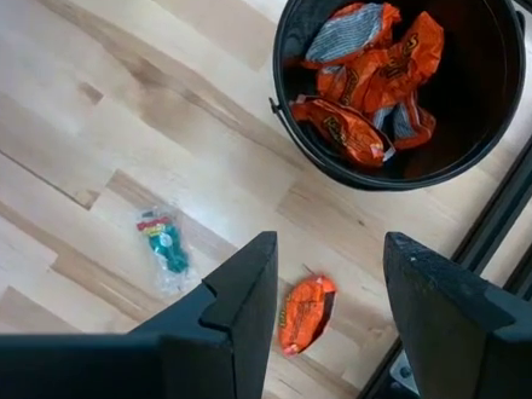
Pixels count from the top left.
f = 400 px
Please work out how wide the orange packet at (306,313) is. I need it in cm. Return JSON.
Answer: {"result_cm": 3.9}
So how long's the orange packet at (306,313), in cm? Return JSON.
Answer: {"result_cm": 7.0}
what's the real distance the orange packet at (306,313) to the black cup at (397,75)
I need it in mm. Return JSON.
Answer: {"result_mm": 200}
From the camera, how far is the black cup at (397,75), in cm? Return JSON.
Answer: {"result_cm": 28.4}
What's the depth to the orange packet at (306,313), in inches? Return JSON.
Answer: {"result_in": 12.7}
